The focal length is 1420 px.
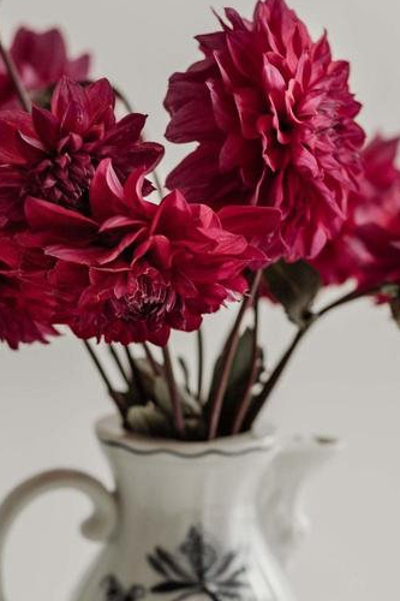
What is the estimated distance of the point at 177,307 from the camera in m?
0.63

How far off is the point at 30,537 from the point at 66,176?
1.72ft

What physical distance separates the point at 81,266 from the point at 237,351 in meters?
0.23

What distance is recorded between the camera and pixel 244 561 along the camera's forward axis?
846 mm

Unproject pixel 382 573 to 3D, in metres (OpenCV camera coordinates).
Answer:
(0.17, 0.25, 1.31)

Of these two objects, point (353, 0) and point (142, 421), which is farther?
point (353, 0)

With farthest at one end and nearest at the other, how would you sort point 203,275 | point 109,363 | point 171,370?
1. point 109,363
2. point 171,370
3. point 203,275

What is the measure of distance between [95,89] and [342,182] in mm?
130

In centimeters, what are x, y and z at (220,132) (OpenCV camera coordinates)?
(1, -8, 67)

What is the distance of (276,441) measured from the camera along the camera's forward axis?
84 cm

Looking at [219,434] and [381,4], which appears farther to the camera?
[381,4]

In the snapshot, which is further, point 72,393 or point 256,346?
point 72,393

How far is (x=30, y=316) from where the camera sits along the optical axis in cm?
71

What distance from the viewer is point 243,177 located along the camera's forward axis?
66cm

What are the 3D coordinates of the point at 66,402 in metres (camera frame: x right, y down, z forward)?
(-0.10, 0.08, 1.09)

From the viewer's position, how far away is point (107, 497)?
0.85 m

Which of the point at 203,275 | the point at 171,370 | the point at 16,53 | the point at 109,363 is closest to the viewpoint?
the point at 203,275

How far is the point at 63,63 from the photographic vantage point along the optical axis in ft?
3.06

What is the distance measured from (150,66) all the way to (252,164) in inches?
17.5

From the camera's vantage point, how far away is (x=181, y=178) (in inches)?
26.5

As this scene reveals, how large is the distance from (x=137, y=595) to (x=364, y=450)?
0.48 m

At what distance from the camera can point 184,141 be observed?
26.5 inches

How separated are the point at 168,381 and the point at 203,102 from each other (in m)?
0.19
